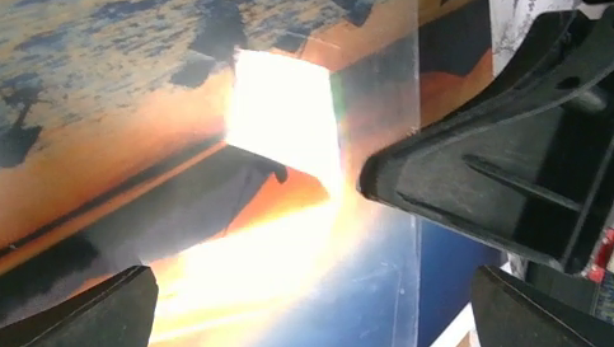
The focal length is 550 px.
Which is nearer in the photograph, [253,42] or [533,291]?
[533,291]

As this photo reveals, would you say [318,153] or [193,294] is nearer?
[193,294]

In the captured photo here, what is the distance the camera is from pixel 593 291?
367 mm

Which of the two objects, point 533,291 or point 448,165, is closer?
point 533,291

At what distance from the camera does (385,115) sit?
236 mm

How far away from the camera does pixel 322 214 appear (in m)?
0.22

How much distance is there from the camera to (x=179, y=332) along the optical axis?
17.7 centimetres

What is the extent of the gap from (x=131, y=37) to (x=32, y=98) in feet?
0.10

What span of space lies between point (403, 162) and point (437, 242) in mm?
124

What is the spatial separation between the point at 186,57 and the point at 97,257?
6.2 cm

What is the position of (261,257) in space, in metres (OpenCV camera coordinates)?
(-0.016, 0.030, 0.197)

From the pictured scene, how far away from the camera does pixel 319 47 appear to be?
0.20 m

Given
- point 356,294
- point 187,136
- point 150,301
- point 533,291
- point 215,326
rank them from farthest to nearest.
point 356,294
point 215,326
point 187,136
point 150,301
point 533,291

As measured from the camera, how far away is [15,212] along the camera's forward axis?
5.32 inches

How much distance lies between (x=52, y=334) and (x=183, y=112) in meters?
0.09

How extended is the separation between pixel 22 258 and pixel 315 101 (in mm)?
111

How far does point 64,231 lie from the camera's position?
144 millimetres

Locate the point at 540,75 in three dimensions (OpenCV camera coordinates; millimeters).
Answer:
(91, -38, 210)

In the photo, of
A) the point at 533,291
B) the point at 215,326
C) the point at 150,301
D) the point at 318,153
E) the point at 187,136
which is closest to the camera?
the point at 533,291

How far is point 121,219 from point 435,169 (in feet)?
0.33

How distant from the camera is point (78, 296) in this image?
0.12 metres

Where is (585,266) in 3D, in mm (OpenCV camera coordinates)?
(99, 33, 190)

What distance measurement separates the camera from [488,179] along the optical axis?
189 millimetres
